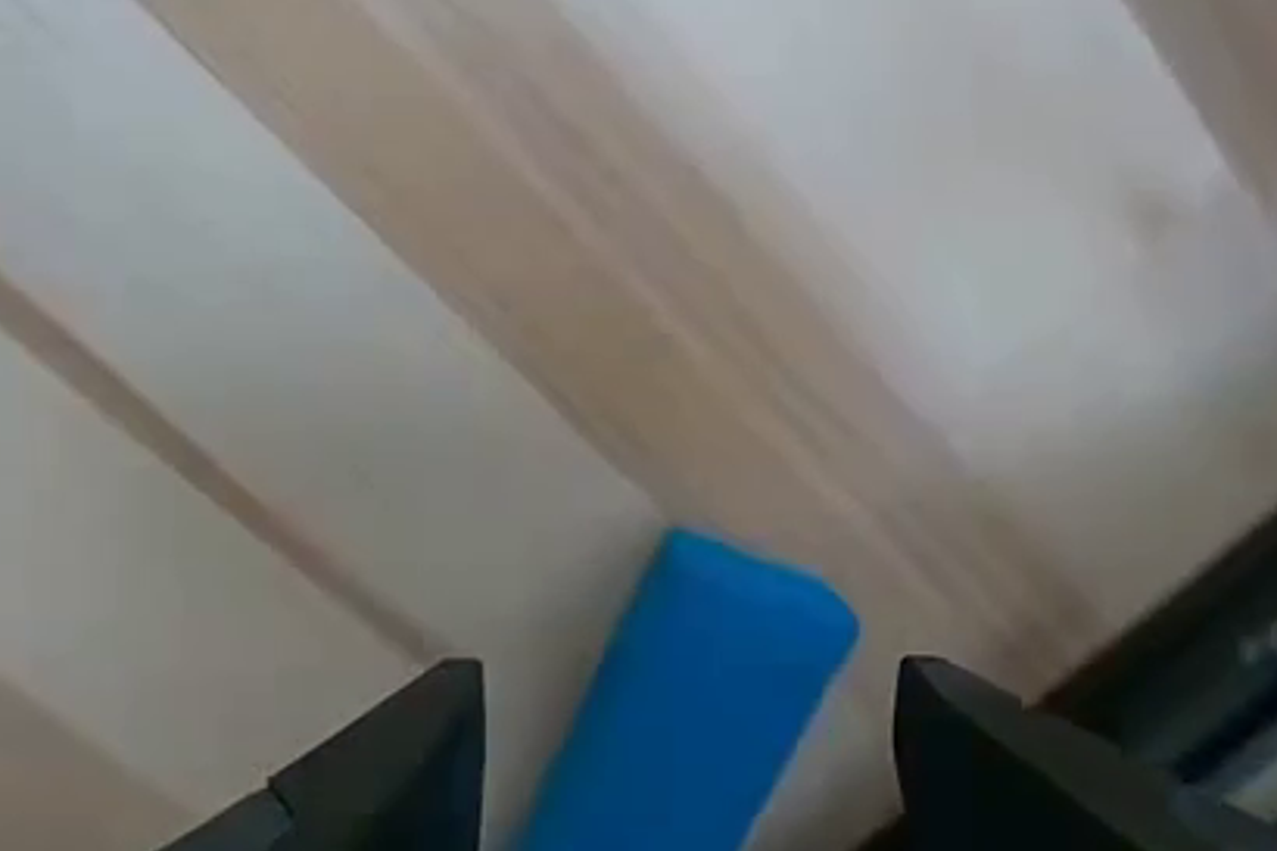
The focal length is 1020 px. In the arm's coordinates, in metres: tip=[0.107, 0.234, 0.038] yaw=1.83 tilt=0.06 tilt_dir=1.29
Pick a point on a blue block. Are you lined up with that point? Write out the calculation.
Blue block: at (655, 783)
Where the gripper would land: (645, 563)
Offset right in the image ≈ 0.002 m
Offset up in the image ≈ -0.033 m
Image right, in the arm's axes = (cos(yaw), sin(yaw)) = (cos(1.83), sin(1.83)) = (-0.256, 0.967)
Image up, in the arm's axes = (-sin(yaw), cos(yaw)) = (-0.967, -0.256)
Move = offset right × image right + offset up × image up = 0.002 × (-0.256, 0.967) + (-0.033) × (-0.967, -0.256) = (0.031, 0.010) m
Target = tip + move = (0.107, 0.234) + (0.031, 0.010) = (0.138, 0.244) m
Distance to move = √(0.031² + 0.010²) = 0.033 m
Lined up (within 0.02 m)? 0.033 ≥ 0.02, so no
